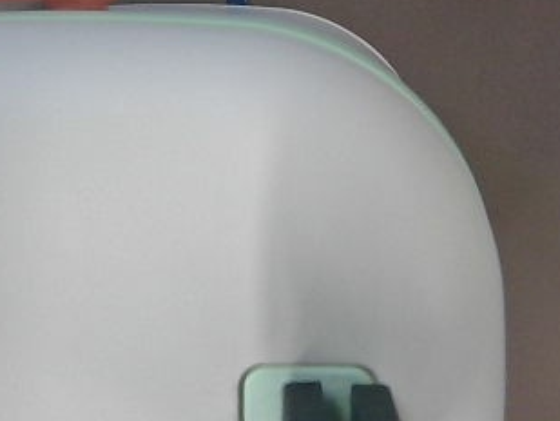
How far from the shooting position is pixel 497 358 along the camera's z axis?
0.175 m

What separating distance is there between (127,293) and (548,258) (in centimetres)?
23.0

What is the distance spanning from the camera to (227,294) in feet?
0.518

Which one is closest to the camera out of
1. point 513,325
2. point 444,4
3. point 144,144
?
point 144,144

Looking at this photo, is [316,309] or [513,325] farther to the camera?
[513,325]

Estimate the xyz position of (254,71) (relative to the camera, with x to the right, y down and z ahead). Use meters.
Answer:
(-0.005, -0.026, 0.158)

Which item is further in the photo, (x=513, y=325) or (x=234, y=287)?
(x=513, y=325)

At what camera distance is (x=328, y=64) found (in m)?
0.164

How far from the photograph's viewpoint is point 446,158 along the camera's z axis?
17.0 cm

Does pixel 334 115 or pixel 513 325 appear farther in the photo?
pixel 513 325

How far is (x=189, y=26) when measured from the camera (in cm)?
16.9

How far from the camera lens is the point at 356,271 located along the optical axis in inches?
6.28

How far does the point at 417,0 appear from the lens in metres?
0.319

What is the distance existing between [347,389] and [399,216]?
0.033m

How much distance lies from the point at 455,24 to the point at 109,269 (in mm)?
207

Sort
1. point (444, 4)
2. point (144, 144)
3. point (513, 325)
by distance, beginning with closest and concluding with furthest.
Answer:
point (144, 144), point (444, 4), point (513, 325)

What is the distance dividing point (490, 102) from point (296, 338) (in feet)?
0.647

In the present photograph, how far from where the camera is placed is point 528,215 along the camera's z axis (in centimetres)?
34.0

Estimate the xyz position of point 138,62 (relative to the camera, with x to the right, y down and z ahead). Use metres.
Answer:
(-0.027, -0.028, 0.159)

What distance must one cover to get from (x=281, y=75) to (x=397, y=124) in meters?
0.025

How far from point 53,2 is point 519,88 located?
0.201 metres

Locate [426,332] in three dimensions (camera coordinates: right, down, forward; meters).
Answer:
(0.028, 0.023, 0.165)

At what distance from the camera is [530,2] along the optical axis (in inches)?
12.45
